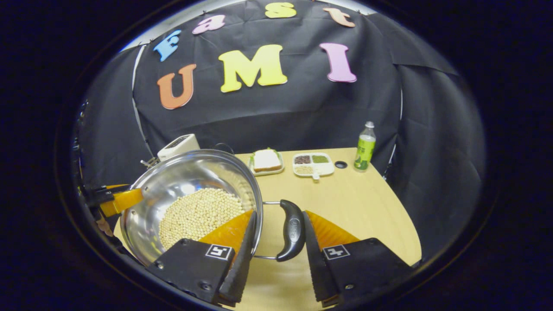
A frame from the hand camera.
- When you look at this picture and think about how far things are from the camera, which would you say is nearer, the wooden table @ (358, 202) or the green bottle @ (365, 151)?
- the wooden table
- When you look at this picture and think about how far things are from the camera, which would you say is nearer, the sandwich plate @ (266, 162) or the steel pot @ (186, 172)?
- the steel pot
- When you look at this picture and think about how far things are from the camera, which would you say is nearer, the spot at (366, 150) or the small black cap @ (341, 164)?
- the spot at (366, 150)
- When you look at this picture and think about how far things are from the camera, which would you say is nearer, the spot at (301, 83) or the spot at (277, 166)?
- the spot at (277, 166)
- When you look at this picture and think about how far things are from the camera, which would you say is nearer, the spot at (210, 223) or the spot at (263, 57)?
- the spot at (210, 223)
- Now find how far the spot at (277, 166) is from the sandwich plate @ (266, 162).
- 0.052 meters
